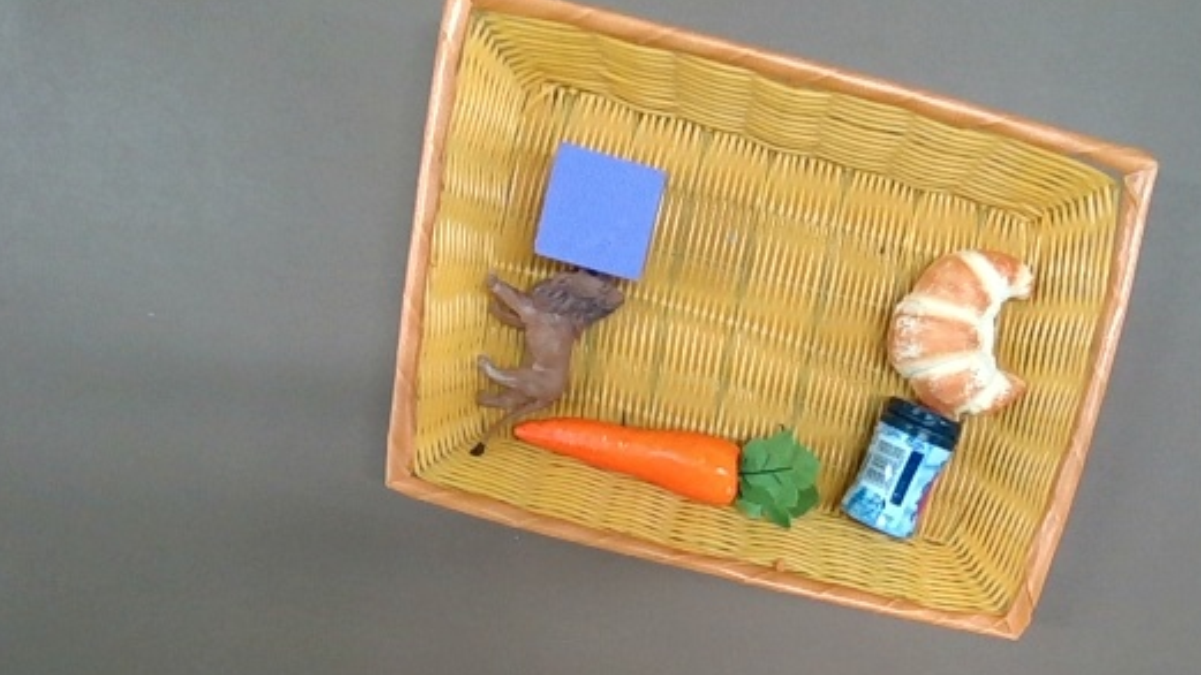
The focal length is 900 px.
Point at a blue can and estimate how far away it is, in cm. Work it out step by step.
Pixel: (911, 445)
Edges: (875, 529), (928, 409)
Size in pixels = √((928 - 875)² + (529 - 409)²) = 131 px
Real size ≈ 7.8 cm
Distance = focal length · real size / size in pixels = 900 · 7.8 / 131 = 53.6 cm
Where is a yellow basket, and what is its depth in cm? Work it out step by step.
Pixel: (819, 180)
Edges: (413, 232), (1097, 403)
Size in pixels = √((1097 - 413)² + (403 - 232)²) = 705 px
Real size ≈ 39.1 cm
Distance = focal length · real size / size in pixels = 900 · 39.1 / 705 = 49.9 cm
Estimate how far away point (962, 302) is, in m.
0.512
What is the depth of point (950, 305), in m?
0.512
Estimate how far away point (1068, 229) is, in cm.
51.9
